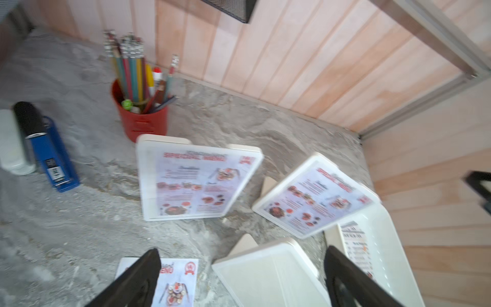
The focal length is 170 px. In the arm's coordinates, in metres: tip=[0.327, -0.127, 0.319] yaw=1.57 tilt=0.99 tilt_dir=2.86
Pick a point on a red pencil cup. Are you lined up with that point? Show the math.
Red pencil cup: at (143, 116)
Spot straight below the gripper: (182, 250)
Error right in the picture ≈ -0.107 m
Error up in the picture ≈ 0.198 m
Picture right, in the arm's axes = (cos(yaw), sin(yaw)) = (cos(1.57), sin(1.57)) = (0.001, 1.000)
Picture up, in the arm's axes = (-sin(yaw), cos(yaw)) = (-1.000, 0.001)
Move = error right × picture right + error up × picture up = -0.107 × (0.001, 1.000) + 0.198 × (-1.000, 0.001) = (-0.198, -0.107) m
New position = tip + move = (0.327, -0.127) + (-0.198, -0.107) = (0.129, -0.234) m
Length of the move = √((-0.198)² + (-0.107)²) = 0.225 m
Lined up (within 0.02 m)? 0.225 ≥ 0.02, so no
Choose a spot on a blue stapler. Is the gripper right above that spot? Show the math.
Blue stapler: at (53, 159)
Spot straight below the gripper: (182, 250)
Error right in the picture ≈ -0.232 m
Error up in the picture ≈ 0.129 m
Picture right, in the arm's axes = (cos(yaw), sin(yaw)) = (cos(1.57), sin(1.57)) = (0.001, 1.000)
Picture up, in the arm's axes = (-sin(yaw), cos(yaw)) = (-1.000, 0.001)
Move = error right × picture right + error up × picture up = -0.232 × (0.001, 1.000) + 0.129 × (-1.000, 0.001) = (-0.129, -0.232) m
New position = tip + move = (0.327, -0.127) + (-0.129, -0.232) = (0.198, -0.359) m
Length of the move = √((-0.129)² + (-0.232)²) = 0.265 m
Lined up (within 0.02 m)? 0.265 ≥ 0.02, so no
